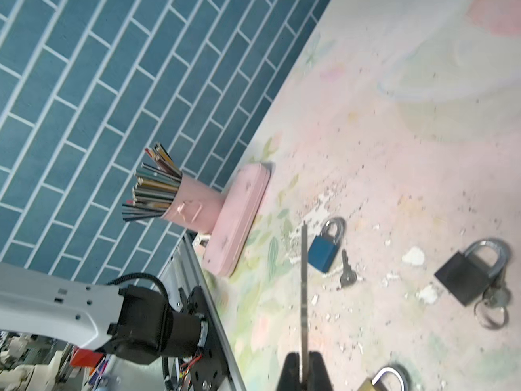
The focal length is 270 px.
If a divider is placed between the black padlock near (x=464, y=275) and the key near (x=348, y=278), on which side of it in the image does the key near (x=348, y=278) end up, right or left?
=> Left.
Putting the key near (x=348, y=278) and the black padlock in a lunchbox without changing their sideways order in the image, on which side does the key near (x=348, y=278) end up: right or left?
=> Left.
